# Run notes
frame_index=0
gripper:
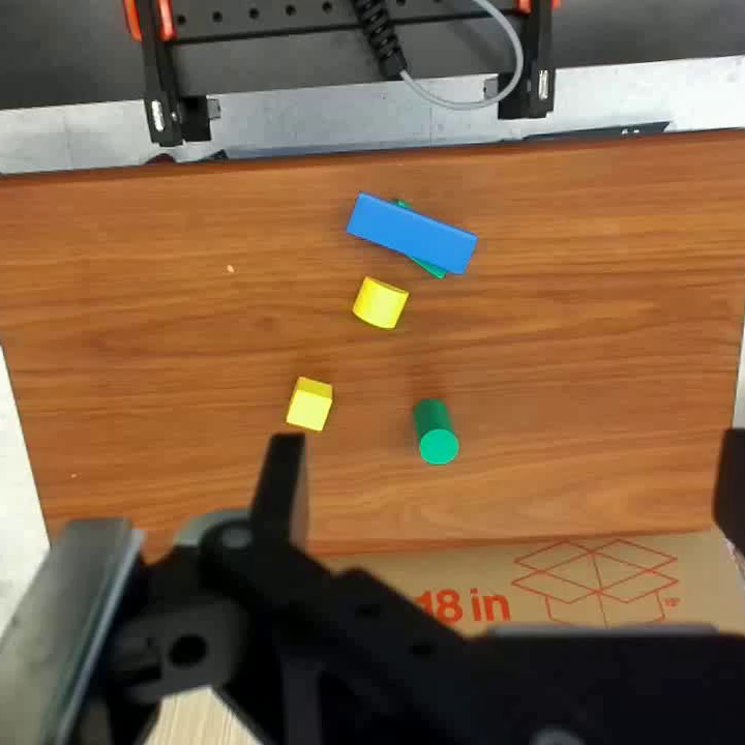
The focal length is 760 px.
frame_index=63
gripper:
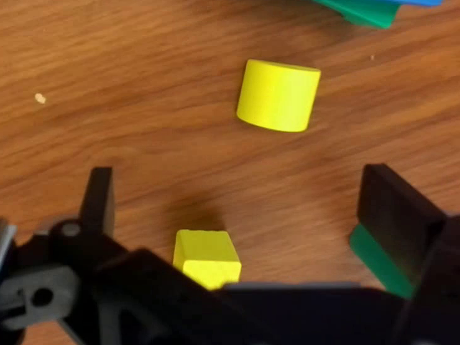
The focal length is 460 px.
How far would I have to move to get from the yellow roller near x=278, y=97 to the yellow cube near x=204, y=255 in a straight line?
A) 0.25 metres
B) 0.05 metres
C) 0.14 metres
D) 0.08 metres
D
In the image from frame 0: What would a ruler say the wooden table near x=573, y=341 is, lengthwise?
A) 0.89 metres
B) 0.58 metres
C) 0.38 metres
B
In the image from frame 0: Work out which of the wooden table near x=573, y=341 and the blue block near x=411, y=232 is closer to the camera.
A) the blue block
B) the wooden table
A
